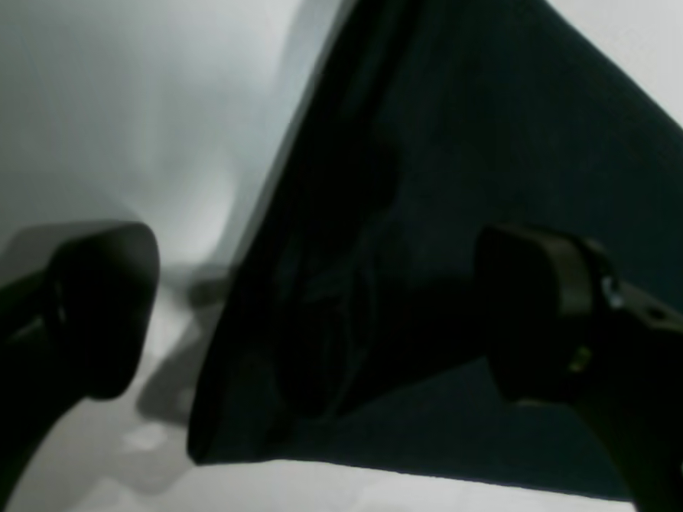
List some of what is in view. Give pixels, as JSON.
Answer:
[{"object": "T-shirt", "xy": [475, 166]}]

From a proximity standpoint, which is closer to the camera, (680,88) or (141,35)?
(141,35)

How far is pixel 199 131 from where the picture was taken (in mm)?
112

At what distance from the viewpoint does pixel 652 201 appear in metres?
0.146

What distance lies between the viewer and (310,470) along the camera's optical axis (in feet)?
0.495

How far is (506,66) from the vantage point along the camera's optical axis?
114 millimetres

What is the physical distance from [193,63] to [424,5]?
0.218 ft

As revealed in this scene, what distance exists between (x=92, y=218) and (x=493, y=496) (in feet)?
0.656

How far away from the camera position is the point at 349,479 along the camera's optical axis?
158 mm

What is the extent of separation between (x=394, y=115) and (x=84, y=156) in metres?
0.080

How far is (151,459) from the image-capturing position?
13.3cm

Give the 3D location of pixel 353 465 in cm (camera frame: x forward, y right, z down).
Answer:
(14.6, 0.4, 7.3)

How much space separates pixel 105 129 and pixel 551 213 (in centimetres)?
13.2

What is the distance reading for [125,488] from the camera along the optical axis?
13.3 cm

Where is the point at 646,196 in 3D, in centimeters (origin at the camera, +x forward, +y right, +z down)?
(14.5, 10.4, -2.0)

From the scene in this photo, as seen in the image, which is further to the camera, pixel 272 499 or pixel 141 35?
pixel 272 499

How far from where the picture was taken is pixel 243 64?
0.365ft

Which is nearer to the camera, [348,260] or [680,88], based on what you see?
[348,260]
